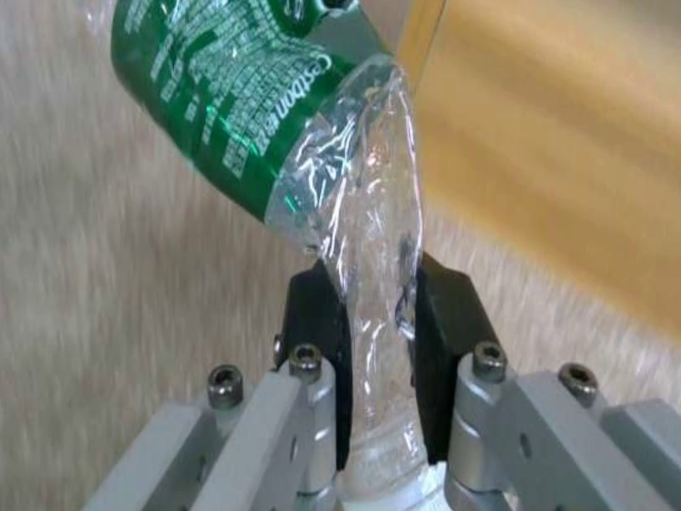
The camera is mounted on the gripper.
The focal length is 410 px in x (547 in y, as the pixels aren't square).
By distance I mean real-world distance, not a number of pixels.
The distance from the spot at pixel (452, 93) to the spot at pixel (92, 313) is 191 mm.
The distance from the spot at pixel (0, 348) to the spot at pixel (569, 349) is 287 mm.
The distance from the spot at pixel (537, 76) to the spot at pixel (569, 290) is 97 mm.
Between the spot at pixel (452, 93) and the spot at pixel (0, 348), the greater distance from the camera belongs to the spot at pixel (452, 93).
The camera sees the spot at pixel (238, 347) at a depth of 190 mm.
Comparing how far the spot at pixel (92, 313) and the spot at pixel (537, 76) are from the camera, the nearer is the spot at pixel (92, 313).
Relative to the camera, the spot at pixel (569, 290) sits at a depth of 243 mm.
